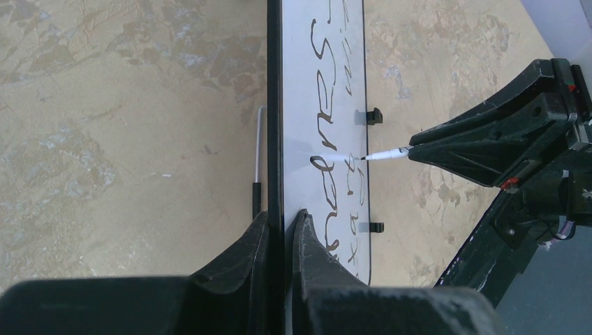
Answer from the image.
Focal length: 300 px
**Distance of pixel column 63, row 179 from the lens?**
12 inches.

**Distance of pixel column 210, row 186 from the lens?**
14 inches.

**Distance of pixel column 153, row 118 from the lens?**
13 inches.

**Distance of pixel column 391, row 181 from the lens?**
17 inches.

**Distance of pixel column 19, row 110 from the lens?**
11 inches.

